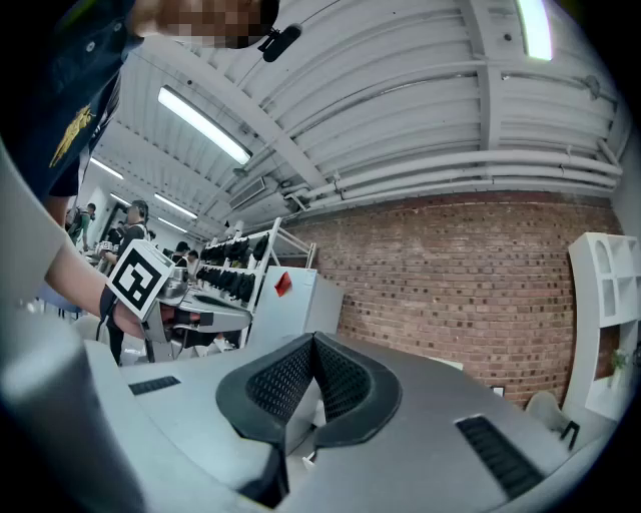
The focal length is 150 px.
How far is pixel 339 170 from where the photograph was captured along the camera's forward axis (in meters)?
1.710

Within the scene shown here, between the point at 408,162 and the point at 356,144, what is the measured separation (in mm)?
598

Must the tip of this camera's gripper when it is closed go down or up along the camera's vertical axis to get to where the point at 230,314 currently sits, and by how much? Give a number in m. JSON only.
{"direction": "down", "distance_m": 0.024}

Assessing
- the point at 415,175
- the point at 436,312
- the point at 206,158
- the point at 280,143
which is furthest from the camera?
the point at 206,158

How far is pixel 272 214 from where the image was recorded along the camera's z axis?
8.016 feet

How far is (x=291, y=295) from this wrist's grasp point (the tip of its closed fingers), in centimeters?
96.6

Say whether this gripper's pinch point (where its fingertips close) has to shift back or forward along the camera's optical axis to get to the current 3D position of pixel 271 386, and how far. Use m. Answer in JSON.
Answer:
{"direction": "back", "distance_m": 0.040}

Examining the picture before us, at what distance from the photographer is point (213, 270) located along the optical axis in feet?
6.387

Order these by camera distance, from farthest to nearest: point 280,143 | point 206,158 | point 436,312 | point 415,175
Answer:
point 206,158
point 280,143
point 415,175
point 436,312

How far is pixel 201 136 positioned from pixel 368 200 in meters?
2.328

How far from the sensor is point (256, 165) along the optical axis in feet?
6.031

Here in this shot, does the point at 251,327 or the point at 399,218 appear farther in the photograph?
the point at 399,218

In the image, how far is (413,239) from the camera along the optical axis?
49.41 inches

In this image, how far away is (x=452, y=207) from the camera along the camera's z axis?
3.636 feet

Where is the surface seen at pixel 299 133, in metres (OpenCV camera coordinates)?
(-0.192, -1.337, 1.340)

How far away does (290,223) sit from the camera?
242.2 cm

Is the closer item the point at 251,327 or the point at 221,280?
the point at 251,327

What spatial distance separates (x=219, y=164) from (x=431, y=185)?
8.964ft

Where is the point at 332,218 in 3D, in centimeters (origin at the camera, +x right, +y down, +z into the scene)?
(18.1, -52.3, 192.4)

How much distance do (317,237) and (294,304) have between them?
1.132 meters

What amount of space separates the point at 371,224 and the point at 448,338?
1.261 metres

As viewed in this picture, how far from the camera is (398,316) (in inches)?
44.23

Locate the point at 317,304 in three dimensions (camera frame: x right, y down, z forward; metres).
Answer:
(-0.001, 0.315, 1.039)

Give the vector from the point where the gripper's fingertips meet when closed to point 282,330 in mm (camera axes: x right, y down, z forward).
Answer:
(-234, 434, 868)

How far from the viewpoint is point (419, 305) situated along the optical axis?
3.467ft

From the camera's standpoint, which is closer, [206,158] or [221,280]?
[221,280]

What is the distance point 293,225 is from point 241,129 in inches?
58.49
